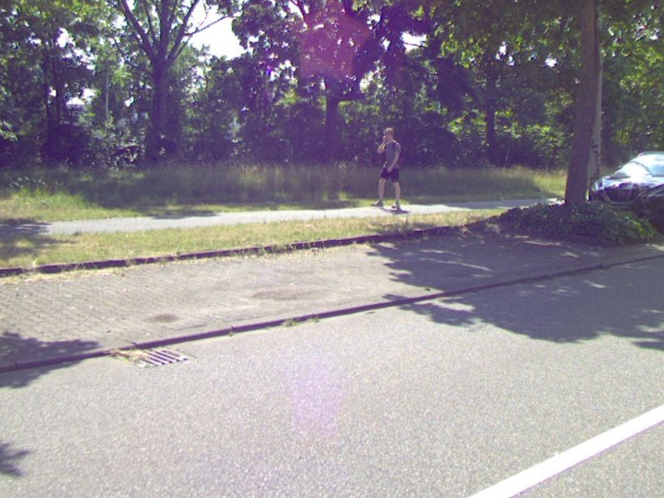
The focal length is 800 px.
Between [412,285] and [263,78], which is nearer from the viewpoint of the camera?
[412,285]

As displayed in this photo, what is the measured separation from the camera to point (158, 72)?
2887cm

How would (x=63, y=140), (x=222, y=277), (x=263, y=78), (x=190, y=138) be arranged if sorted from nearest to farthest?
(x=222, y=277) < (x=63, y=140) < (x=190, y=138) < (x=263, y=78)

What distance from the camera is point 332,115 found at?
35.2m

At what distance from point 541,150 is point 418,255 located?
3465cm

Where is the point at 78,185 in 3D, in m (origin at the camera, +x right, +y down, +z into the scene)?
(-5.98, -1.42, 18.36)

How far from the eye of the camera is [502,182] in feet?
86.9

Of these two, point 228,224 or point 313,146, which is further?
point 313,146

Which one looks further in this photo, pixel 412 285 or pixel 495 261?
pixel 495 261

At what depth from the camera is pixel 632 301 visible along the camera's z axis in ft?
29.7

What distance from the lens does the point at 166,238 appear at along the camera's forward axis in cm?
1124

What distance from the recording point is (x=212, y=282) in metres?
9.07

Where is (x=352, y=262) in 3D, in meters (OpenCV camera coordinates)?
(0.25, 0.16, 10.86)

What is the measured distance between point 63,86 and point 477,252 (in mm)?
20505

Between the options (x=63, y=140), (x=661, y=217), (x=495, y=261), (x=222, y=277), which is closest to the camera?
(x=222, y=277)

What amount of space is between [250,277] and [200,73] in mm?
23573

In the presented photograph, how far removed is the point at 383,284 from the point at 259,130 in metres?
26.9

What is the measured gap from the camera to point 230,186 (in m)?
18.7

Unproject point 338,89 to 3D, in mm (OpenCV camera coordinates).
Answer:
(201, -5440, 28147)

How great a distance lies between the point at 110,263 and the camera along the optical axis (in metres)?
9.57

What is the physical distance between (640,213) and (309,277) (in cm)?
863

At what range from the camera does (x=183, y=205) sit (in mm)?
16248

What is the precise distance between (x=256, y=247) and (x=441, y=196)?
11.7 meters
